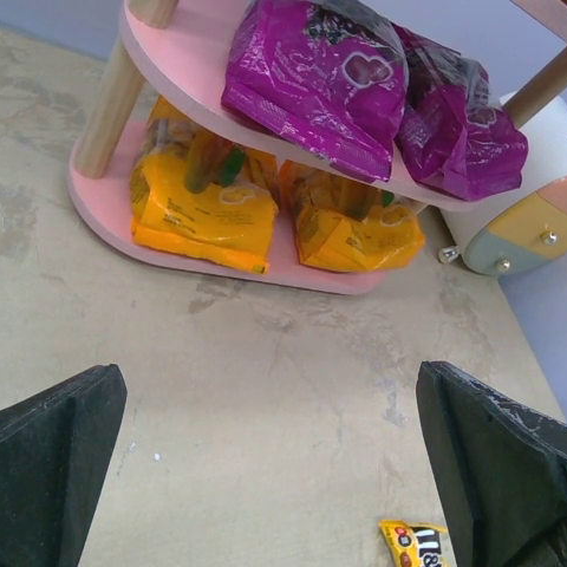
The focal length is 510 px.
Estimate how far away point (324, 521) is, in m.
0.445
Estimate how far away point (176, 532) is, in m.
0.374
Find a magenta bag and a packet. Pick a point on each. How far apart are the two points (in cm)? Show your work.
Magenta bag: at (317, 71), depth: about 34.5 cm
Packet: at (204, 221), depth: about 45.8 cm
Gap across the image: about 13.1 cm
Depth gap = 45.8 - 34.5 = 11.3 cm
Total distance = sqrt(gap across the image^2 + depth gap^2) = sqrt(13.1^2 + 11.3^2) = 17.3 cm
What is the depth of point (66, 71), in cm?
56.0
